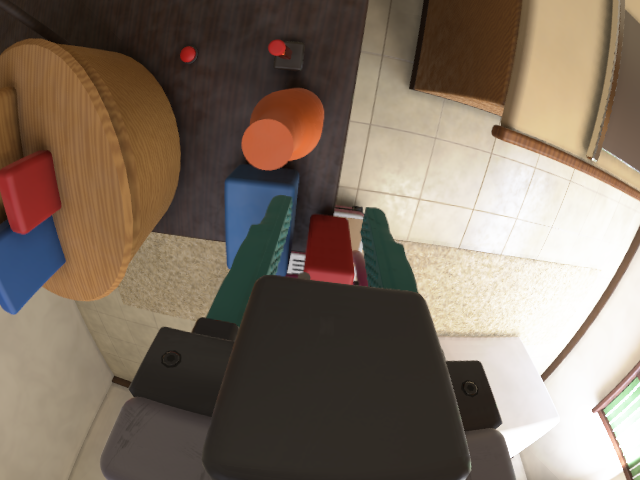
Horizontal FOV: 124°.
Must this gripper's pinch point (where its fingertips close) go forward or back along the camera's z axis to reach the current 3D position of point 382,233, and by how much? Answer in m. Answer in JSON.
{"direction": "back", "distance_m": 0.031}

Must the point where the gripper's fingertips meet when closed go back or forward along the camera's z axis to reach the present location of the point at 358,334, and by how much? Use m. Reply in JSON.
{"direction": "back", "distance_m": 0.127}

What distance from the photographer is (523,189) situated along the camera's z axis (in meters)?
1.518

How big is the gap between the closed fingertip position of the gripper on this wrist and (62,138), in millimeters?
456

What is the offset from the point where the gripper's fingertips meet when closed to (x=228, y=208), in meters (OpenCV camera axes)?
(-0.185, -0.048, 0.396)

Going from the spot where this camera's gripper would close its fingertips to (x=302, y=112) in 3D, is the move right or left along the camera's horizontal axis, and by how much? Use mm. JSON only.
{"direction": "left", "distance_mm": 28}

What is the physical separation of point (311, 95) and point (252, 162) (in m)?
0.237

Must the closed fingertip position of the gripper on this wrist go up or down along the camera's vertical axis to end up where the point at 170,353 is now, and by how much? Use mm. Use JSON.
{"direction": "down", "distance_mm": 39}

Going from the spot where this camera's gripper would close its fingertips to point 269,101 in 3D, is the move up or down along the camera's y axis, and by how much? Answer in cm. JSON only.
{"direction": "up", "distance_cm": 17.9}

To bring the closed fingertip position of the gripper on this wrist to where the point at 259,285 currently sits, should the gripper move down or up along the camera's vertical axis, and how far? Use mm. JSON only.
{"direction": "down", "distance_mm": 22}

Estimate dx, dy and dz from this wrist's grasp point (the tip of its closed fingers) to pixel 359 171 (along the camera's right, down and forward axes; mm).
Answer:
(204, -347, 1356)

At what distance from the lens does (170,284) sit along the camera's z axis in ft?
6.400

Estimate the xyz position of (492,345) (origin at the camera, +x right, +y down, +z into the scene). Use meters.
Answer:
(1.421, 0.869, 2.044)

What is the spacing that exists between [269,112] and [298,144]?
0.054 m

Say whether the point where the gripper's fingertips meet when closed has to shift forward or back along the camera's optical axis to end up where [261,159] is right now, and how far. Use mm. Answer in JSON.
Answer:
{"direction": "forward", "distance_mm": 135}

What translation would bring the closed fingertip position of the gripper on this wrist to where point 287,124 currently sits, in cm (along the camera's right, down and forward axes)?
(-3.9, -10.8, 12.9)

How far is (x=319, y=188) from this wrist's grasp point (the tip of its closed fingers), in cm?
49.7

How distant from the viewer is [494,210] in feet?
5.252

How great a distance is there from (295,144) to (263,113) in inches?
3.48

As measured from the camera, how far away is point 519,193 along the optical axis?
153.3cm
